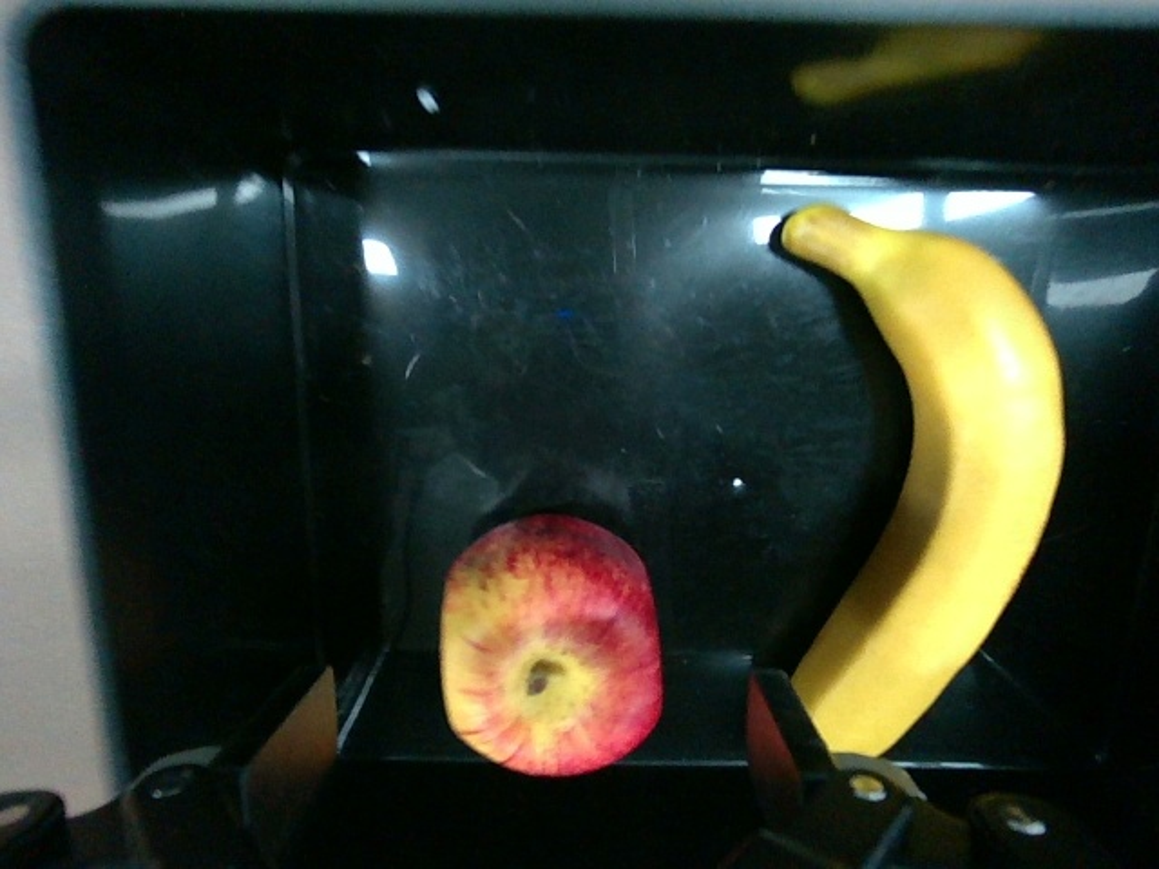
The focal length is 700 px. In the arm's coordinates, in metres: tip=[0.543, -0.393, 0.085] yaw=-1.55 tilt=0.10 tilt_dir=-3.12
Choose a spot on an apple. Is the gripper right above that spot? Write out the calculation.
Apple: pixel (553, 643)
Spot straight below the gripper: (546, 657)
Gap right in the image ≈ 0.002 m
Gap up in the image ≈ 0.004 m
Image right, in the arm's axes = (cos(yaw), sin(yaw)) = (cos(-1.55), sin(-1.55)) = (0.021, -1.000)
Image up, in the arm's axes = (-sin(yaw), cos(yaw)) = (1.000, 0.021)
Move = gap right × image right + gap up × image up = 0.002 × (0.021, -1.000) + 0.004 × (1.000, 0.021) = (0.004, -0.002) m
Goal = tip + move = (0.543, -0.393) + (0.004, -0.002) = (0.547, -0.395) m
Distance to move = √(0.004² + (-0.002)²) = 0.004 m
Lined up (within 0.02 m)? 0.004 < 0.02, so yes
